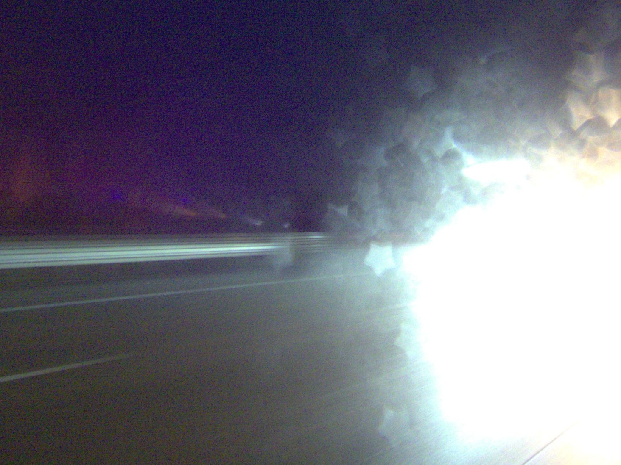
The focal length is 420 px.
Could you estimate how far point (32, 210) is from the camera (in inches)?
407

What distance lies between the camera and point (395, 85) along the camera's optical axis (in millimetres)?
1307

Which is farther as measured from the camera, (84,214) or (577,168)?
(577,168)

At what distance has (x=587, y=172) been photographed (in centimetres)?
1589

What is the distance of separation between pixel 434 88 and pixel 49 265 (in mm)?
11664

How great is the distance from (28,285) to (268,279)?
18.5 ft

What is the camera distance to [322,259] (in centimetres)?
1637

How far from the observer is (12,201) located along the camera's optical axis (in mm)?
57812

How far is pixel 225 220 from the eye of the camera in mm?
39815

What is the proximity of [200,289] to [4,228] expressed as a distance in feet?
16.2

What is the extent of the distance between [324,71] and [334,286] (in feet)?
27.8

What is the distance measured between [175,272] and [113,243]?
1.89 metres

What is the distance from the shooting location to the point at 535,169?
13.3 metres

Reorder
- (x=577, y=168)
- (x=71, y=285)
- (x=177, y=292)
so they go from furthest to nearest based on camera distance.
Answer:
(x=577, y=168) > (x=71, y=285) > (x=177, y=292)

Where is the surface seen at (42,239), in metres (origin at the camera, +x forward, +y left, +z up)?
(10.61, 6.51, -0.17)

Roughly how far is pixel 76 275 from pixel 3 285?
2.22 metres

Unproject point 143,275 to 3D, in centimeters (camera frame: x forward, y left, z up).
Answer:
(1186, 457, -115)

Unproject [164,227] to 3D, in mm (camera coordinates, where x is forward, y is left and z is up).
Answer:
(12433, 4201, 149)

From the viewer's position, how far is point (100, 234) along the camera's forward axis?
11.4 m

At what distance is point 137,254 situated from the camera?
11.9 meters

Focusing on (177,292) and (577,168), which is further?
(577,168)

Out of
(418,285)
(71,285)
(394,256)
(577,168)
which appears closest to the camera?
(418,285)

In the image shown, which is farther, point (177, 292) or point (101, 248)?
point (101, 248)
